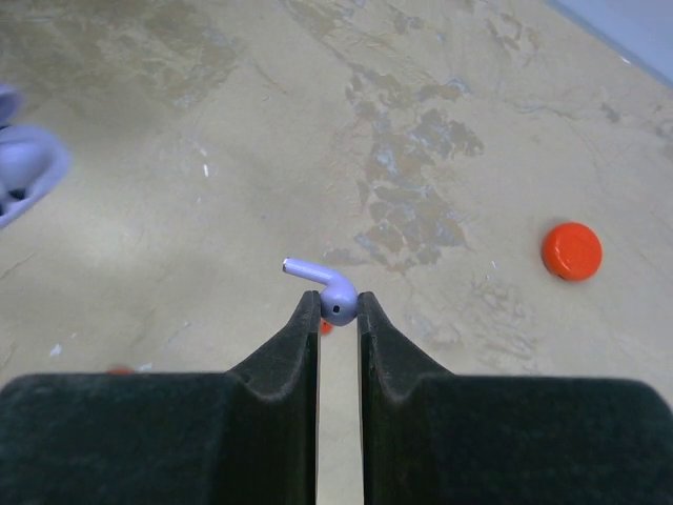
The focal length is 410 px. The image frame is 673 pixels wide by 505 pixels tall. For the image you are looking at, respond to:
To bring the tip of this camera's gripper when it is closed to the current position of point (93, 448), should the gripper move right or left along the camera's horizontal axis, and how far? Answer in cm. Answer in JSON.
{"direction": "left", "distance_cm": 1.8}

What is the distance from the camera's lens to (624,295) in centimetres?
35.7

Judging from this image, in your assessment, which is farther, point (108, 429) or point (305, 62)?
point (305, 62)

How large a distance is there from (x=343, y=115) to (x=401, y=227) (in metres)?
0.101

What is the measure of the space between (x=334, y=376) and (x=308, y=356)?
210 millimetres

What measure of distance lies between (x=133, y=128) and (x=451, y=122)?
25.1cm

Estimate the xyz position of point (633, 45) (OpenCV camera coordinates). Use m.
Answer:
(0.294, -0.215, 0.414)

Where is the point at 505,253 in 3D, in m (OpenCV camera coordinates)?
(0.133, -0.004, 0.339)

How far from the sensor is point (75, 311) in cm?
26.3

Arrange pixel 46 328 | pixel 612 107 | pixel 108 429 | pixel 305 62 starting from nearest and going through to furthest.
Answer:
pixel 108 429 → pixel 46 328 → pixel 305 62 → pixel 612 107

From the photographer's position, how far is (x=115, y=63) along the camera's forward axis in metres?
0.298

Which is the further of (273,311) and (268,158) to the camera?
(268,158)

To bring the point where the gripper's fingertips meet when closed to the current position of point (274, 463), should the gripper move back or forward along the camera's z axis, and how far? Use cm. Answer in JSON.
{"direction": "back", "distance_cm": 9.1}

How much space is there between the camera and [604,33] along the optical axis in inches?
16.18

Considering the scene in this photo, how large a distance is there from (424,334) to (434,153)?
0.486 feet

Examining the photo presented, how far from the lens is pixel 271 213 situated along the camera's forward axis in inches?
11.93

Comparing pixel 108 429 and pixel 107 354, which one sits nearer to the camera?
pixel 108 429

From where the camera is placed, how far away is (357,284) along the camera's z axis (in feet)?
1.006

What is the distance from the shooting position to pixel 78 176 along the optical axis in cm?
27.9

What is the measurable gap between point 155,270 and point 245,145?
111 mm

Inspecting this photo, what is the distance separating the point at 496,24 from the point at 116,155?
1.148 feet

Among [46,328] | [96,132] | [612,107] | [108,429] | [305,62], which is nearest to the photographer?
[108,429]

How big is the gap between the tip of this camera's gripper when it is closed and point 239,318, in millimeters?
154

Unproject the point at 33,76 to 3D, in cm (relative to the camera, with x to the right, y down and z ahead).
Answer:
(-21.6, -12.7, 28.4)

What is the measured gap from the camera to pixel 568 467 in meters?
0.030

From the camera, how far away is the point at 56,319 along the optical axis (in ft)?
0.853

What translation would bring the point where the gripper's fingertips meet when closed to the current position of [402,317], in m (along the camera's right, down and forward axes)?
(0.045, 0.029, 0.160)
